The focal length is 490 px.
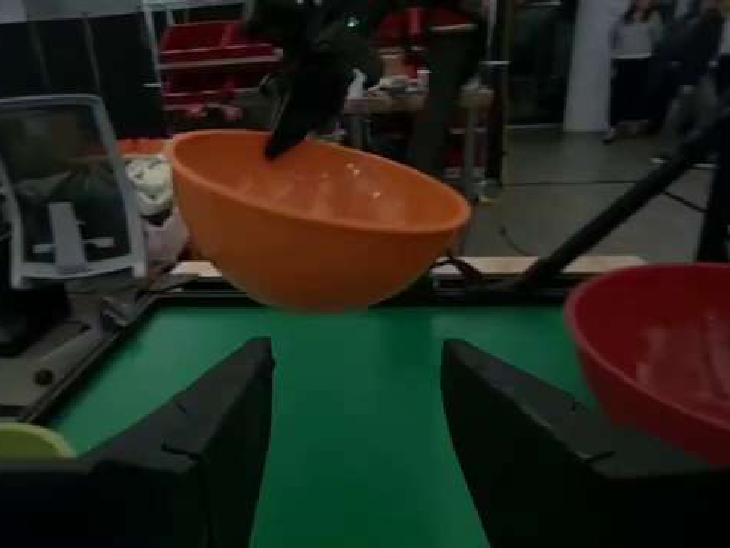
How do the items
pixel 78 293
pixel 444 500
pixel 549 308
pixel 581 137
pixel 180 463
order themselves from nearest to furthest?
pixel 180 463, pixel 444 500, pixel 549 308, pixel 78 293, pixel 581 137

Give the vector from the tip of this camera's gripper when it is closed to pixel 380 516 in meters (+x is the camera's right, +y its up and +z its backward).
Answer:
(0.010, -0.156, -0.246)

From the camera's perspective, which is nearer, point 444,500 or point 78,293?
point 444,500

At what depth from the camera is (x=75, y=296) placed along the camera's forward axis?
8.595 feet

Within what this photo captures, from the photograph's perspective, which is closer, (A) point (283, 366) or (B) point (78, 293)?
(A) point (283, 366)

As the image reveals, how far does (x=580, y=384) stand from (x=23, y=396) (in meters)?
2.16

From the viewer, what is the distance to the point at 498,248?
9.687ft

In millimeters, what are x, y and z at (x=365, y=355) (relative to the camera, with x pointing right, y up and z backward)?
(0, -91, -555)

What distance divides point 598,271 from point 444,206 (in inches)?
14.90

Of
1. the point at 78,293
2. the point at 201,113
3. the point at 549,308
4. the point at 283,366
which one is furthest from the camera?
the point at 201,113

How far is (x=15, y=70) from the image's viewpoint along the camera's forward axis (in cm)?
408.1

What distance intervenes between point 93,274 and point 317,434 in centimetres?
167.1

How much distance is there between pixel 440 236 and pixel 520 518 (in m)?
0.24

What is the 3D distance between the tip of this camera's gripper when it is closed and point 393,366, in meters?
0.43

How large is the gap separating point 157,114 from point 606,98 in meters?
4.19

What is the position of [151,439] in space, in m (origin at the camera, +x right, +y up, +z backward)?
(-0.028, -0.021, -0.061)

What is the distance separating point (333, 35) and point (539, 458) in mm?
367

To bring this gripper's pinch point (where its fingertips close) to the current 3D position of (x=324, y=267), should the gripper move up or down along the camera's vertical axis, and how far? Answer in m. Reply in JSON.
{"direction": "up", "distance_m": 0.024}

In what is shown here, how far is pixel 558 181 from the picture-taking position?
164.13 inches

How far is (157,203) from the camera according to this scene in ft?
6.09

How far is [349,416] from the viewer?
18.13 inches

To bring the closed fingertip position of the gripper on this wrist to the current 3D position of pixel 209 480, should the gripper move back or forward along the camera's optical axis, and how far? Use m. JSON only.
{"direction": "back", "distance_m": 0.049}

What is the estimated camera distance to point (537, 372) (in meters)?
0.52

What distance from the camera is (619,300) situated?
474 millimetres

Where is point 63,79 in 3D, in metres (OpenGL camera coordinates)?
(-2.646, 1.702, -4.088)

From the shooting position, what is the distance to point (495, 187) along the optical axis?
12.880 feet

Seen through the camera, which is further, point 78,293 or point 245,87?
point 245,87
